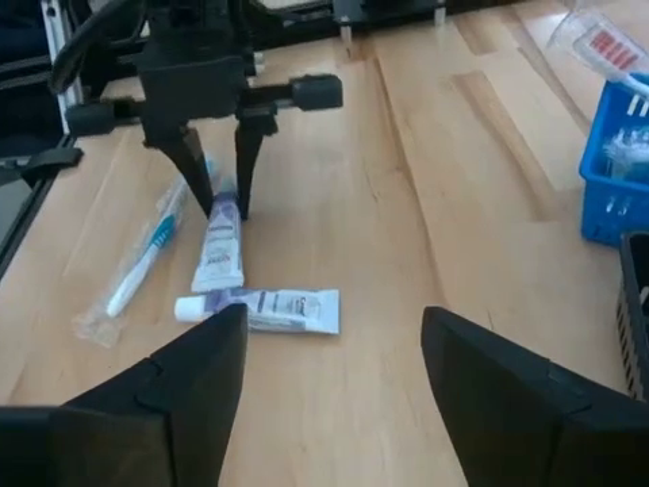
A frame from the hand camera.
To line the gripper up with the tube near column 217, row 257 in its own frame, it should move 0.07 m left and 0.05 m down.
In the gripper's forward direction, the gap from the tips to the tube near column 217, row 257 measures 0.18 m.
